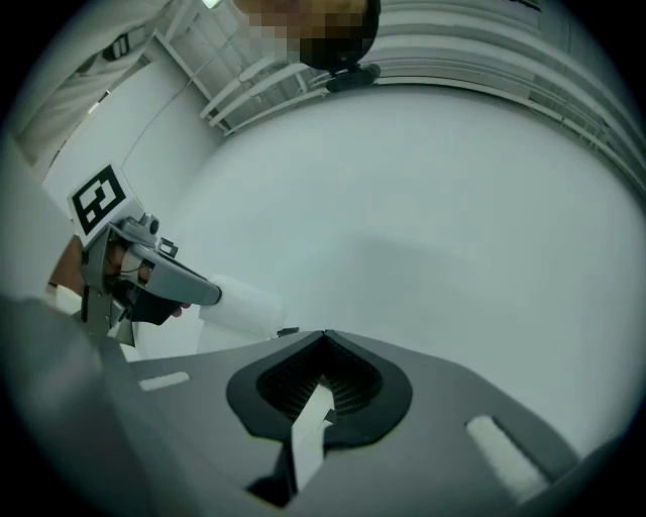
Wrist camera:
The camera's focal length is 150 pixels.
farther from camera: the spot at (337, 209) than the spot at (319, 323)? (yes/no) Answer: yes
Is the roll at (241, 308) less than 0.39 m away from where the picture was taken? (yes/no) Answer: yes
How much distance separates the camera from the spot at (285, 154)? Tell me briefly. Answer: Looks like 0.654 m.
